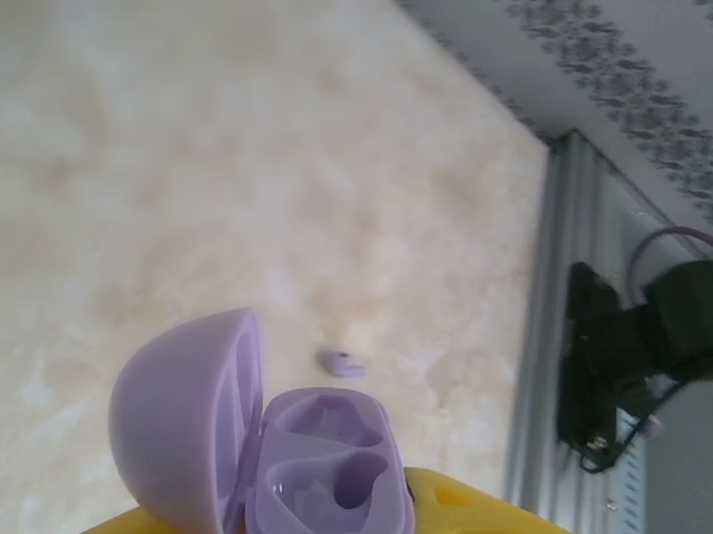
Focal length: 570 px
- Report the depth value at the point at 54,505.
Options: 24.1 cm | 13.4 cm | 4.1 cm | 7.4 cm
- 24.1 cm
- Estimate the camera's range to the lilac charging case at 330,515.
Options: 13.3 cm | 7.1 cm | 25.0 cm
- 7.1 cm
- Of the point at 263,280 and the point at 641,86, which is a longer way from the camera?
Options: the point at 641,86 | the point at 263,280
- the point at 641,86
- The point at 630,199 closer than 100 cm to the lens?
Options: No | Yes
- Yes
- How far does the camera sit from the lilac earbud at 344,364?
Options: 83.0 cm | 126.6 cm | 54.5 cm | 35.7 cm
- 35.7 cm
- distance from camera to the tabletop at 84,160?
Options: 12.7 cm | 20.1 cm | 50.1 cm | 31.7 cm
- 31.7 cm
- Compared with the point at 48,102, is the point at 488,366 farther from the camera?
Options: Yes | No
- Yes
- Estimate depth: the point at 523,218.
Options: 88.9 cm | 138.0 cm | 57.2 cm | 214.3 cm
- 57.2 cm
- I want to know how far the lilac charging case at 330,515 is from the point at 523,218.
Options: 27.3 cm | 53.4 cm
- 53.4 cm
